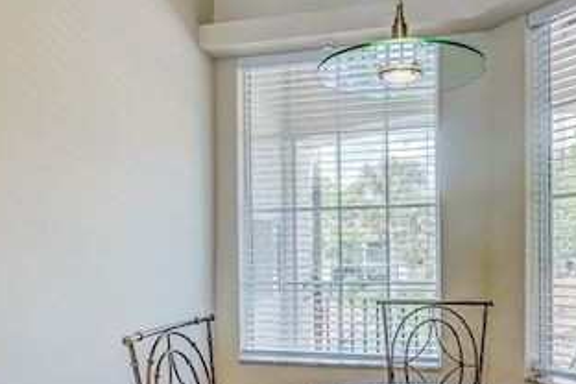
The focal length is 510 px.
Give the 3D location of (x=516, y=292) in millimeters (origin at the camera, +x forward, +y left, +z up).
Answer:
(2444, -1148, -506)

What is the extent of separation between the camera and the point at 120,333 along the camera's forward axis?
2266mm

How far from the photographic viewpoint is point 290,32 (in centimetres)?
292

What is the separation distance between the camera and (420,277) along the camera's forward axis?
2.74m

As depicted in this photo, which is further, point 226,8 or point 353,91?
point 226,8

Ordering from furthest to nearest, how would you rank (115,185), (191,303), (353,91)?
(191,303) > (115,185) > (353,91)

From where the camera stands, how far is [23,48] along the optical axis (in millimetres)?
1919

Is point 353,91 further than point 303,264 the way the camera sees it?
No

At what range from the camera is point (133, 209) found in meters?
2.43

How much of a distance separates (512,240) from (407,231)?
0.56 meters

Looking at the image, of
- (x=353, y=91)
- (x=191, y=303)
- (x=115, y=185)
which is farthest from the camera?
(x=191, y=303)

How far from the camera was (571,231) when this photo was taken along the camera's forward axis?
2318 mm

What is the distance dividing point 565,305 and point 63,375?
219 cm

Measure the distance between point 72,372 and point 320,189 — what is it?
63.3 inches

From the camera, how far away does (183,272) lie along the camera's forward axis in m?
2.78

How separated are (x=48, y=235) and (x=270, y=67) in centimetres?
169

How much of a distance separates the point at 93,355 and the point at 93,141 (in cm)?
87

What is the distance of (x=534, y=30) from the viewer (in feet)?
8.46

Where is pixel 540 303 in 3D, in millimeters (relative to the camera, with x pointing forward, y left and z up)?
(2400, -1254, -554)

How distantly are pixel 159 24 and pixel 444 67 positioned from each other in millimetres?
1586

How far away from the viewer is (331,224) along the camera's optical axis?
117 inches

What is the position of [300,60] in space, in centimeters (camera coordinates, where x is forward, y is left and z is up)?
(307, -9, 74)
